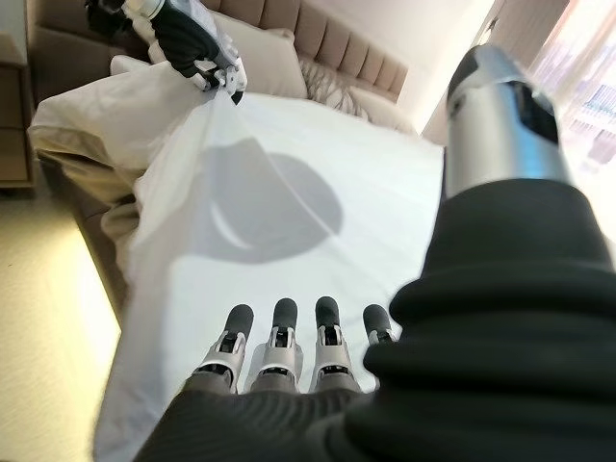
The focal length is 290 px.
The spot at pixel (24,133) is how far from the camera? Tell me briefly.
The camera is 0.701 m from the spot at pixel (24,133).
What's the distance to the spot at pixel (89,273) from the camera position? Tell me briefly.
The depth is 0.631 m.
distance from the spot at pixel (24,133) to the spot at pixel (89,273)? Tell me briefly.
It's about 0.399 m.
